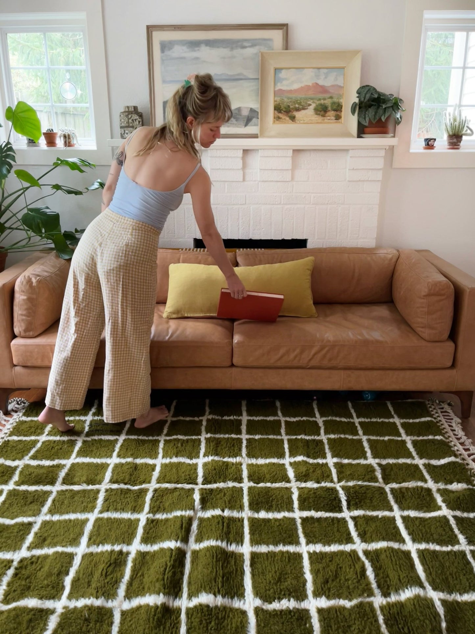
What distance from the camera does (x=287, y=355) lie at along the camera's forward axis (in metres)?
2.45

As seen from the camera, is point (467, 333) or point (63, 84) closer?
point (467, 333)

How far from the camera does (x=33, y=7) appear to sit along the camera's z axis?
121 inches

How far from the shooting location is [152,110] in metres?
3.15

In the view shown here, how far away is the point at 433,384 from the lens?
2488 mm

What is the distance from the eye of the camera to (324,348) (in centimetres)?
245

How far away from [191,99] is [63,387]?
1318mm

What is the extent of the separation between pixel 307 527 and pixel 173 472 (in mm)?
582

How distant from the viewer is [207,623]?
1.42 metres

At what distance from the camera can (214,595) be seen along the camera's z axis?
1.50m

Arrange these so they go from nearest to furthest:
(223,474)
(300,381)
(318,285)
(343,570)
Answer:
(343,570) < (223,474) < (300,381) < (318,285)

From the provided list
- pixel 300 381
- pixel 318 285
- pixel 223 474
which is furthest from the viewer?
pixel 318 285

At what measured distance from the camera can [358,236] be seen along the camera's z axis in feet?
10.9

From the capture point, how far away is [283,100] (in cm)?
310

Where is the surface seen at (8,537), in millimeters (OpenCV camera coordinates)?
(-767, 738, 1731)

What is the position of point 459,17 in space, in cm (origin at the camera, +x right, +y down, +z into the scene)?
(133, -179, 310)

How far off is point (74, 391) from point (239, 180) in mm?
1678

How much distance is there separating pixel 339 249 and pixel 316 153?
0.63m

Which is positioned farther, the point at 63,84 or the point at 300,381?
the point at 63,84

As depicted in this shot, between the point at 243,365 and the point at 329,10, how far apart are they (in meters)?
2.14

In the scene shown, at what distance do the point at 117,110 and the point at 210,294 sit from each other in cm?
142

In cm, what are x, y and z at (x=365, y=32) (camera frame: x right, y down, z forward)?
(75, -167, 303)

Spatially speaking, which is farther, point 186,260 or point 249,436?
point 186,260
